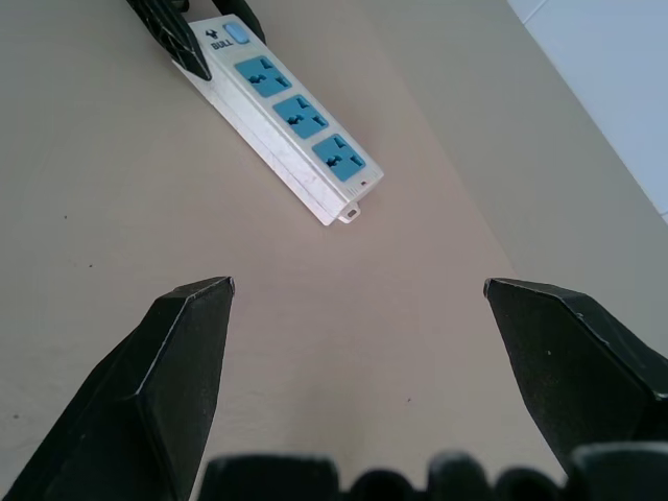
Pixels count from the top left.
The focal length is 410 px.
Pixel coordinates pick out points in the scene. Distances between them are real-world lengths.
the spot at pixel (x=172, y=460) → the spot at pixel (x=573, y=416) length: 68 mm
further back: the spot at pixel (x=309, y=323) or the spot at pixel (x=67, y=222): the spot at pixel (x=309, y=323)
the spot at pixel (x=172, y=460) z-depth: 65 mm
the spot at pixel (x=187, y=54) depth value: 275 mm
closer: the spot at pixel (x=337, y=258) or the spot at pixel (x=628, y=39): the spot at pixel (x=337, y=258)
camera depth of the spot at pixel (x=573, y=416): 71 mm
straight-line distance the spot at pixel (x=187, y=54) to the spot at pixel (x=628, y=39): 547 mm
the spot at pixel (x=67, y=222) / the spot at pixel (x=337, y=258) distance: 176 mm
